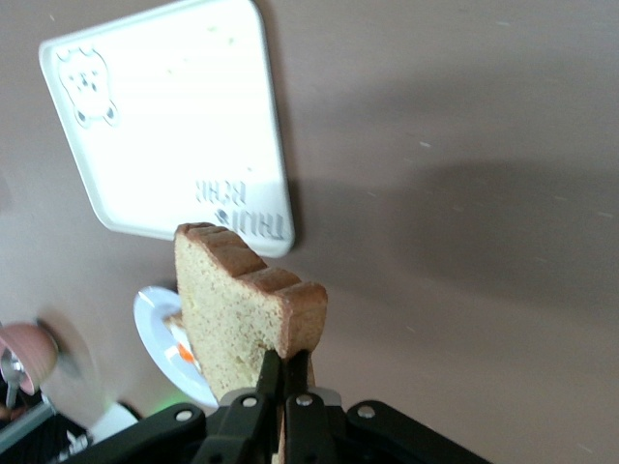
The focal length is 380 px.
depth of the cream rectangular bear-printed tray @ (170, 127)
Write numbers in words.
Seventeen inches.

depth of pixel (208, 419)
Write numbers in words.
Five inches.

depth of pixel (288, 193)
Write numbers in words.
Fifteen inches.

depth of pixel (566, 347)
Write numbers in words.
Twelve inches.

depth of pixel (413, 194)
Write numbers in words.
Thirteen inches.

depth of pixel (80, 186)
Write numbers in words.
Twenty-three inches.

